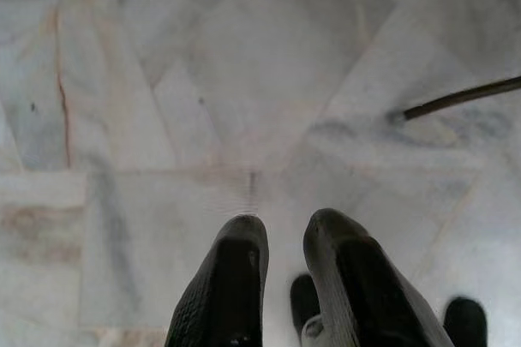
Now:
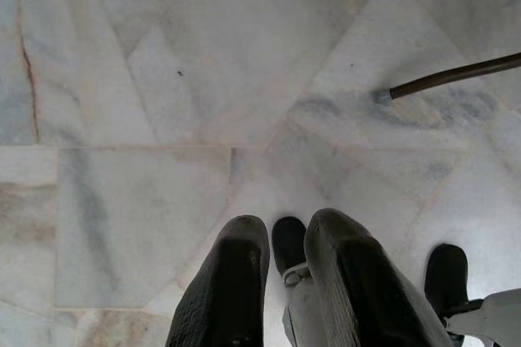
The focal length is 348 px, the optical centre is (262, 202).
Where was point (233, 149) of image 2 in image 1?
[251, 172]
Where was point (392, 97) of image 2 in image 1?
[406, 118]
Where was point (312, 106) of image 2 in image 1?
[327, 129]
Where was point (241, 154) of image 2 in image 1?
[259, 176]
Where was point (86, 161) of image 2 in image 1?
[113, 185]
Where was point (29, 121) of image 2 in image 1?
[61, 148]
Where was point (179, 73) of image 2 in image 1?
[200, 101]
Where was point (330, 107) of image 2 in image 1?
[345, 130]
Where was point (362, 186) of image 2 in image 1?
[379, 206]
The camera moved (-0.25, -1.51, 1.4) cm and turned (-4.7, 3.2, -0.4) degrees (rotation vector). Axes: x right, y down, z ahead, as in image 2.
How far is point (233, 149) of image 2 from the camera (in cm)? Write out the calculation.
In image 1: (251, 172)
Lens distortion: small
Without the rotation = (251, 172) rotated by (4.7, -3.2, 0.4) degrees = (232, 143)
Shift in y = 143 - 149 = -6 px, too small to triangulate
Depth ≈ 67.2 cm
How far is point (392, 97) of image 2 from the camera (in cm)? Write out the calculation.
In image 1: (406, 118)
Lens distortion: small
Without the rotation = (406, 118) rotated by (4.7, -3.2, 0.4) degrees = (387, 90)
Shift in y = 90 - 97 = -7 px, too small to triangulate
Depth ≈ 63.8 cm
